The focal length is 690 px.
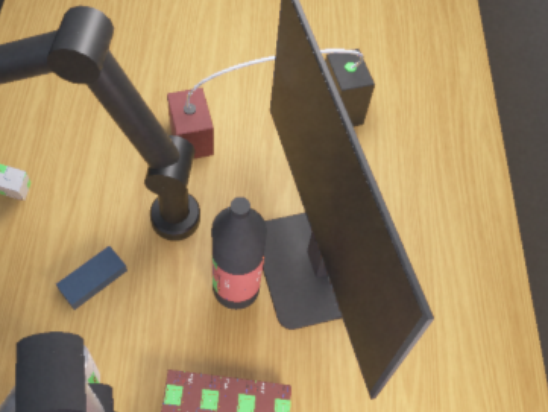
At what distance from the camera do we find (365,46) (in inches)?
63.46

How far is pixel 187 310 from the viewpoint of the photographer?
4.172 feet

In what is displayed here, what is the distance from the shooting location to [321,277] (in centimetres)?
131.2

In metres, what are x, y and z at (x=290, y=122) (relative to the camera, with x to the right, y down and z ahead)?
(0.029, -0.145, 1.196)

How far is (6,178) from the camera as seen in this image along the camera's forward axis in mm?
1264

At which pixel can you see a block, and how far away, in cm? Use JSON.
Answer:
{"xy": [91, 277], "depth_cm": 126.0}

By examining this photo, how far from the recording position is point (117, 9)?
5.323 ft

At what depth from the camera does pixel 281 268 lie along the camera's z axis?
1315mm

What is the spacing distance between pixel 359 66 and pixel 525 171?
1.239 ft

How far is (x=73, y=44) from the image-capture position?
88.9 centimetres

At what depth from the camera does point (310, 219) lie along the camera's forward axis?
3.972 ft

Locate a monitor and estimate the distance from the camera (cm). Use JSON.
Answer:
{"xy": [336, 218], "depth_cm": 105.2}

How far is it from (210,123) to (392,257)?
60.8cm

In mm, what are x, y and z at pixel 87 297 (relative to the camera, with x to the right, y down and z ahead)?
(-340, 165, 1254)
